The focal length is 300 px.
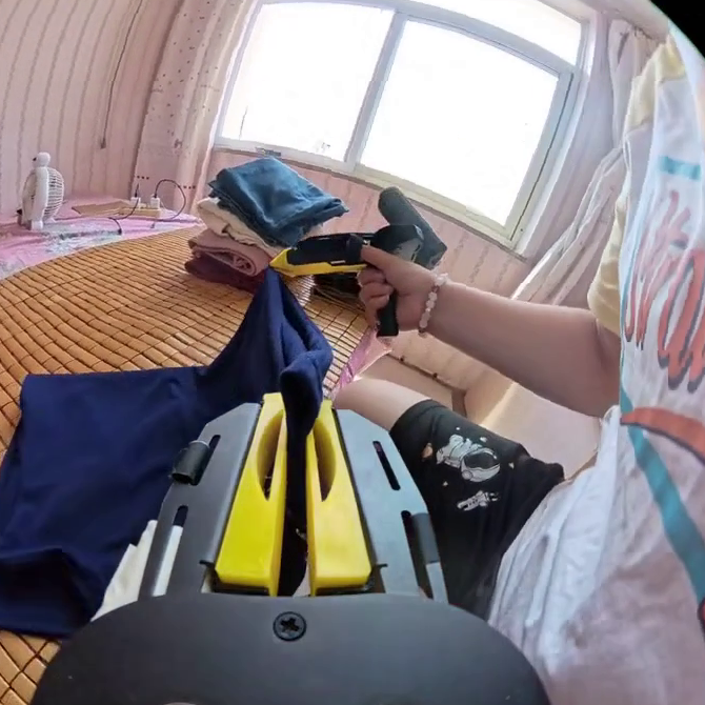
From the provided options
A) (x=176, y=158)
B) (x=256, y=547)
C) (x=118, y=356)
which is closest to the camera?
(x=256, y=547)

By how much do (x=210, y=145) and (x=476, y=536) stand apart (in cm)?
201.2

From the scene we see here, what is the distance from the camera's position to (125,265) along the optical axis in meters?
0.579

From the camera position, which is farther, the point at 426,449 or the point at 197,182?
the point at 197,182

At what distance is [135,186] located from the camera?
4.893 feet

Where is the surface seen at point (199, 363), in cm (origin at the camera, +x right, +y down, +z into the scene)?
(-22.2, 1.2, 39.4)

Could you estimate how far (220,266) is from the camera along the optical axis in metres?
0.637

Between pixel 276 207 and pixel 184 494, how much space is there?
0.694m

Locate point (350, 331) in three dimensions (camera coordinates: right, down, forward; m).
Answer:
(-0.003, -0.046, 0.657)

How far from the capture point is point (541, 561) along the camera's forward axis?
0.486 ft

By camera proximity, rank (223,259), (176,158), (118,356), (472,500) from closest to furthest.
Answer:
(472,500) → (118,356) → (223,259) → (176,158)

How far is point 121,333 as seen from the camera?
38.2 cm

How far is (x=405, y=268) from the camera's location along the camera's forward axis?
0.340 metres

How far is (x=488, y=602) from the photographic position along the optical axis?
0.490 ft

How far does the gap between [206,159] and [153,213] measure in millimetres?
667

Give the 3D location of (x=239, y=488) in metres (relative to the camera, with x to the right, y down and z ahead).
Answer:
(-0.030, 0.037, 0.070)

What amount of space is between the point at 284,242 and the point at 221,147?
54.60 inches

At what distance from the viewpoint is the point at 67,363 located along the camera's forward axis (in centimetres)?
28.9

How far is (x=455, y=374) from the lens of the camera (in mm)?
1706

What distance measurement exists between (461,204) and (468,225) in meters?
0.199

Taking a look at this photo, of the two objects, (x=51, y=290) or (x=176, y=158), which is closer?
(x=51, y=290)

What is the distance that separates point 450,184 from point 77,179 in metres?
2.120

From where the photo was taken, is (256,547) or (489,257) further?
(489,257)
